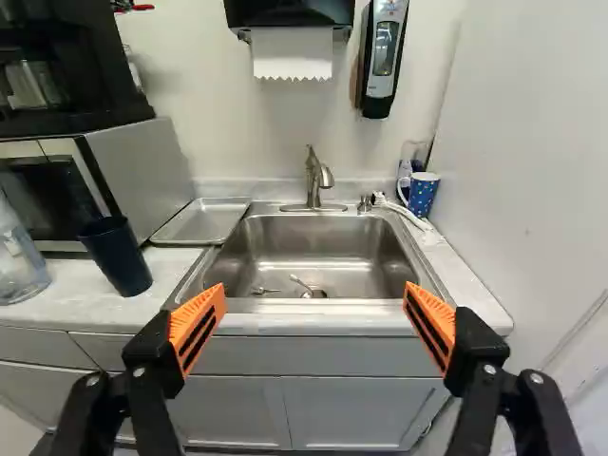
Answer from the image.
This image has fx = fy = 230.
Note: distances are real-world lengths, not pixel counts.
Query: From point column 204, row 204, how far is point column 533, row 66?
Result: The actual distance between point column 204, row 204 and point column 533, row 66 is close to 99.7 centimeters.
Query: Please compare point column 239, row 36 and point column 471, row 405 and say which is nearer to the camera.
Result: When point column 239, row 36 and point column 471, row 405 are compared by distance to the camera, the closer is point column 471, row 405.
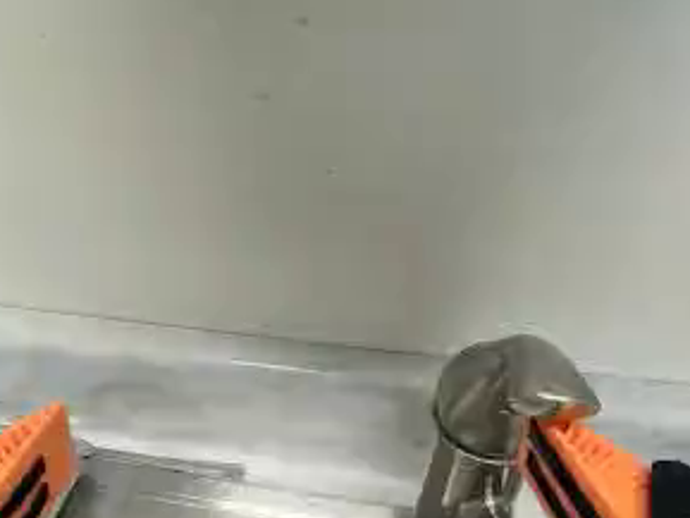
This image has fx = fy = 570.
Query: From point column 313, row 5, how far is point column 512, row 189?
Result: The actual distance between point column 313, row 5 and point column 512, row 189 is close to 13.8 centimeters.
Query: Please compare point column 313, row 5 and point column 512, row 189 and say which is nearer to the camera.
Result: When point column 313, row 5 and point column 512, row 189 are compared by distance to the camera, the closer is point column 313, row 5.
